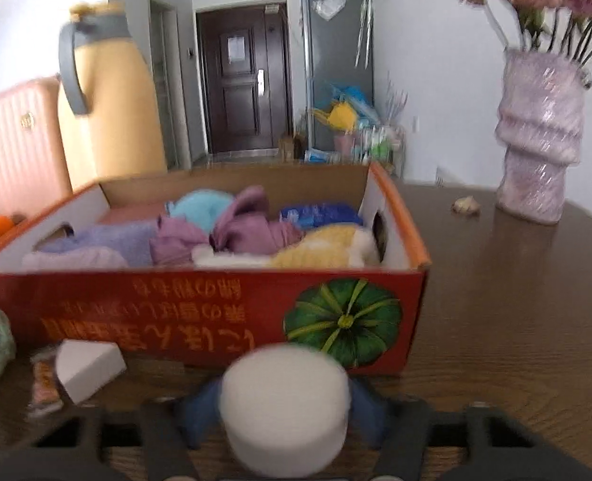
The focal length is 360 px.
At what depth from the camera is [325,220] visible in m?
0.33

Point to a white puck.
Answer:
[285,410]

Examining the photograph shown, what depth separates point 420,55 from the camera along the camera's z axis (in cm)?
151.1

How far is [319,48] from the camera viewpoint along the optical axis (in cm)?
262.9

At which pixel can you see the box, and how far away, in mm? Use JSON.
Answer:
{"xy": [190, 322], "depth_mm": 176}

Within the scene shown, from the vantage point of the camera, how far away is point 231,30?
402.1cm

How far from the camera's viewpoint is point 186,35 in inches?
148.13

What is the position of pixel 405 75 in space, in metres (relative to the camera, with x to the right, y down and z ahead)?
(0.620, -0.967, 1.802)

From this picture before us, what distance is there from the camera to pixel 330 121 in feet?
8.41

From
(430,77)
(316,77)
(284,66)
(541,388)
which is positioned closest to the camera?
(541,388)

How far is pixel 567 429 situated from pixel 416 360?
10.7 centimetres

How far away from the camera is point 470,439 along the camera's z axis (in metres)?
0.07

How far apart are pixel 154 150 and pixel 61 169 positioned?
0.519 feet

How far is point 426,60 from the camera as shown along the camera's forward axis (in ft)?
4.71

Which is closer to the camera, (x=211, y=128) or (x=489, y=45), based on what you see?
(x=489, y=45)

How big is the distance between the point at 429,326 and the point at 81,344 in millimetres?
231

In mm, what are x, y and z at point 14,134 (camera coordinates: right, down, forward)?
(-419, -183, 392)

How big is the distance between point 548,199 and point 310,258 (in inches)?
15.97

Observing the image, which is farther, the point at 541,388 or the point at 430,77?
the point at 430,77
